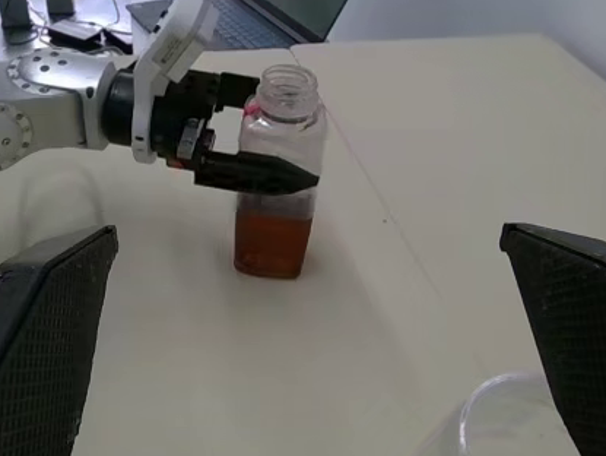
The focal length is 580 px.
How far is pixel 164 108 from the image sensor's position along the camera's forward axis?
0.338 metres

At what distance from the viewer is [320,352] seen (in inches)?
15.54

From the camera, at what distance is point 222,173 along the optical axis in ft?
1.143

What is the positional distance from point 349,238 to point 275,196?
0.377 feet

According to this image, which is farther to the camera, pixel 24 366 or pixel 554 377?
pixel 554 377

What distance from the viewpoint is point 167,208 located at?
46.9cm

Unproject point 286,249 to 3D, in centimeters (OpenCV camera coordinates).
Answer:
(-1.2, 1.5, 41.3)

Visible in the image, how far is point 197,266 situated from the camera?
0.431 m

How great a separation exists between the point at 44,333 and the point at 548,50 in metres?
0.844

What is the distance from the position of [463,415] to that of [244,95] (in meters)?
0.271

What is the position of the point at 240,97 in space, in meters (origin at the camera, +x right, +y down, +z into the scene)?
(-0.043, -0.090, 0.393)

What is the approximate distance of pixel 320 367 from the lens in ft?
1.267

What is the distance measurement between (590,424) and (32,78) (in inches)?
13.32

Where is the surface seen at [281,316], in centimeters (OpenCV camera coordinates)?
(-1.6, 6.1, 41.1)

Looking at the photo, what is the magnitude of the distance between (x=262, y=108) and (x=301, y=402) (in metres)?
0.183

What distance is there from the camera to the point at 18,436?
0.207ft

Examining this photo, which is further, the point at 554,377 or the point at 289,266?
the point at 289,266

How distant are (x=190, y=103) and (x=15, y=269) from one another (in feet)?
0.931

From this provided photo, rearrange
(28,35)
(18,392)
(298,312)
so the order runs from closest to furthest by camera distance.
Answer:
(18,392) → (298,312) → (28,35)

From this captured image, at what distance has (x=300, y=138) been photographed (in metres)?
0.352

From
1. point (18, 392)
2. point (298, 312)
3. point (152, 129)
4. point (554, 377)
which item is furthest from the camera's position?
point (298, 312)

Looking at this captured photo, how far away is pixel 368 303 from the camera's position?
0.432m
